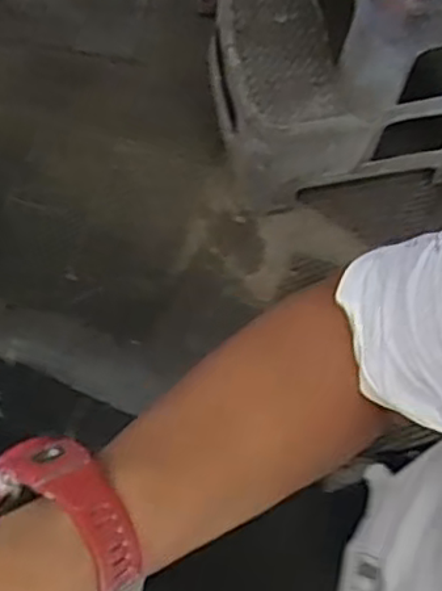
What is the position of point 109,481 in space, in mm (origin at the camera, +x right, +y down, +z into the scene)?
(-45, 75, 326)

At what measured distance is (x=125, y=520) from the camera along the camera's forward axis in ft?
1.034

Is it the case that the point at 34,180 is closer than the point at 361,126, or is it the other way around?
the point at 361,126

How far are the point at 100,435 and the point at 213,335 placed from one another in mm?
297

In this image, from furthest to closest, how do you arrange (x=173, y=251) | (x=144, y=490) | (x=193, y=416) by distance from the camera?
1. (x=173, y=251)
2. (x=193, y=416)
3. (x=144, y=490)

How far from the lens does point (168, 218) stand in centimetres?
165.7

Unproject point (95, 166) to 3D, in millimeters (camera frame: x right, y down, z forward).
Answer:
(-290, -297, 1790)

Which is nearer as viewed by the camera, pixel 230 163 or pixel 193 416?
pixel 193 416

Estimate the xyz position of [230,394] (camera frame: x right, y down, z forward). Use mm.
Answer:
(4, 47, 380)

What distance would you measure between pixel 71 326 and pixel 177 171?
1.300 feet

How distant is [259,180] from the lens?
61.70 inches

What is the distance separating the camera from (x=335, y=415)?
0.403 meters

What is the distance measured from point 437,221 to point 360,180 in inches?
7.20

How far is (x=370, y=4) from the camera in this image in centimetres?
107.2

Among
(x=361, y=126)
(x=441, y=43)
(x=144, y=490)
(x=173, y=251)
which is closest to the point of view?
(x=144, y=490)

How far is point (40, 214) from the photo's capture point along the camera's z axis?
165.4 centimetres

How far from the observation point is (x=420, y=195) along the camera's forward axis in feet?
5.140

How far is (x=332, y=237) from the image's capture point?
5.311ft

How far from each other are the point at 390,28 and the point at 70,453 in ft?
3.019

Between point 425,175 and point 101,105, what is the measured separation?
71.5 cm

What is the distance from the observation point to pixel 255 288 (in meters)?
1.613

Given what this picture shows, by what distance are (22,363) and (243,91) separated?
2.315 feet

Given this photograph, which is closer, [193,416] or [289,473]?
[193,416]
